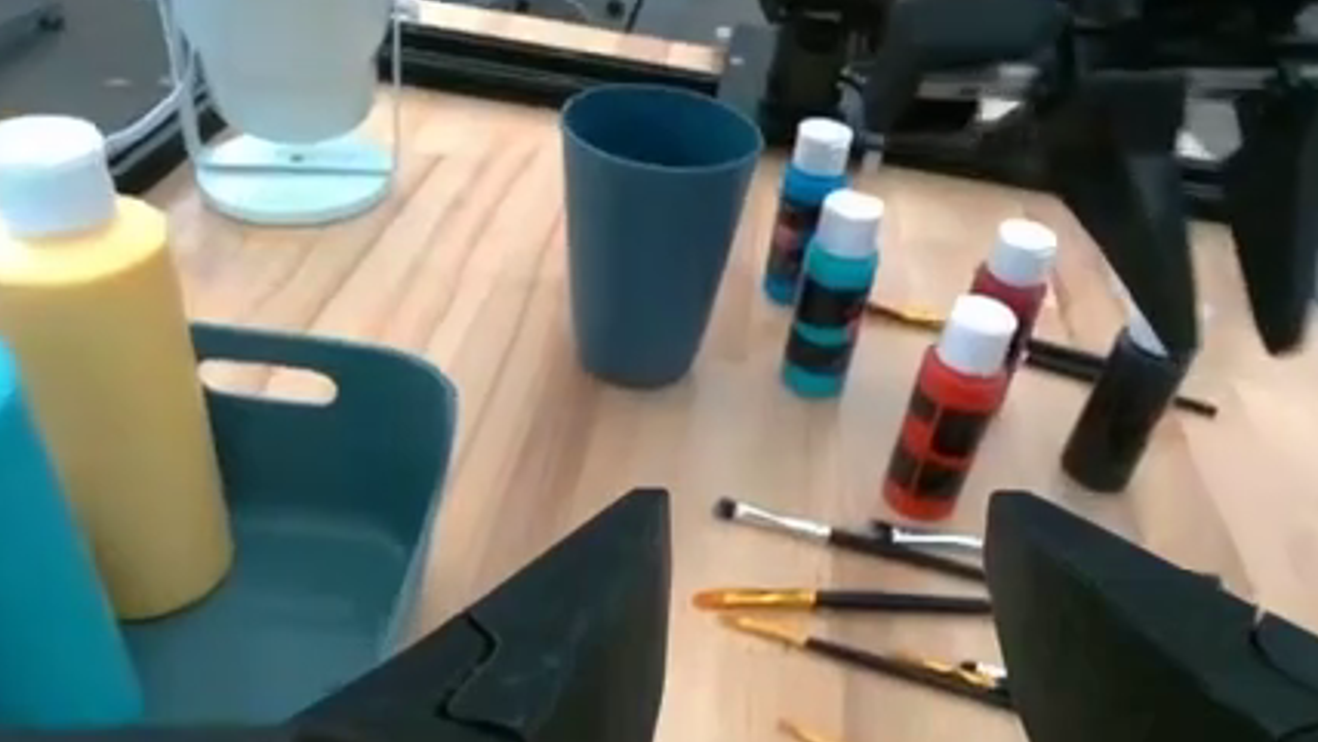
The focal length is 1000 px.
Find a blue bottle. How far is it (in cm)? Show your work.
Position in the image: (842, 263)
Edge pixels: (809, 394), (859, 194)
Apparent size = √((859 − 809)² + (394 − 194)²) = 206 px
Physical size ≈ 10.0 cm
Depth = focal length × physical size ÷ apparent size = 1000 × 10.0 ÷ 206 = 48.5 cm
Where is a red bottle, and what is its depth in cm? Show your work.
Position in the image: (965, 377)
Edge pixels: (911, 396), (987, 421)
Apparent size = √((987 − 911)² + (421 − 396)²) = 80 px
Physical size ≈ 3.1 cm
Depth = focal length × physical size ÷ apparent size = 1000 × 3.1 ÷ 80 = 38.8 cm
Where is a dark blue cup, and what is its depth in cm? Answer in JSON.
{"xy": [657, 192], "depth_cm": 39.3}
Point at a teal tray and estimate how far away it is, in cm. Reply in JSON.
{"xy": [337, 466], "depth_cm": 36.0}
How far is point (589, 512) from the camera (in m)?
0.402
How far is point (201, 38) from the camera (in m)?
0.483
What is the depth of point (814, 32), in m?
0.669
